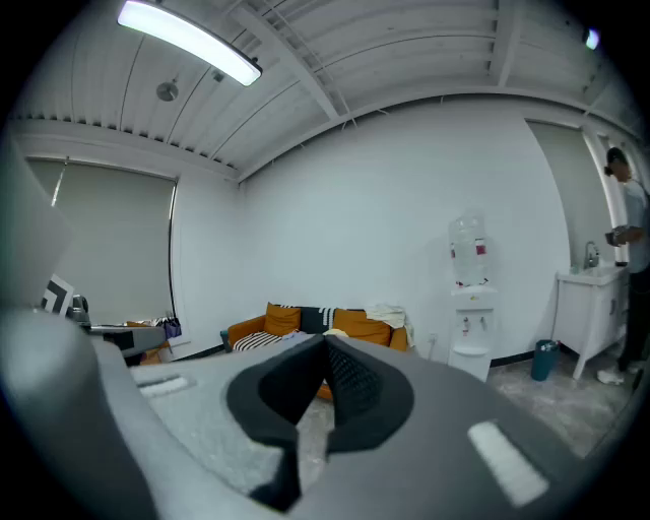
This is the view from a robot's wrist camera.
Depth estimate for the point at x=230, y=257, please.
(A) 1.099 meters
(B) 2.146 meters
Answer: (B) 2.146 meters
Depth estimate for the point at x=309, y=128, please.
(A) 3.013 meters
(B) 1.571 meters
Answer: (B) 1.571 meters
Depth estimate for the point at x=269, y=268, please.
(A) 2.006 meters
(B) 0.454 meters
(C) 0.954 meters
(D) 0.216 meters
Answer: (A) 2.006 meters
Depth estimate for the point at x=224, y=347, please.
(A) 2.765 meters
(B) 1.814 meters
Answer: (B) 1.814 meters
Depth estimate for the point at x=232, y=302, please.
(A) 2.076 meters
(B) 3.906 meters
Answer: (A) 2.076 meters
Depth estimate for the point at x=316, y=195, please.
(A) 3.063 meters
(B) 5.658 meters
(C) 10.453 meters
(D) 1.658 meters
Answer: (D) 1.658 meters
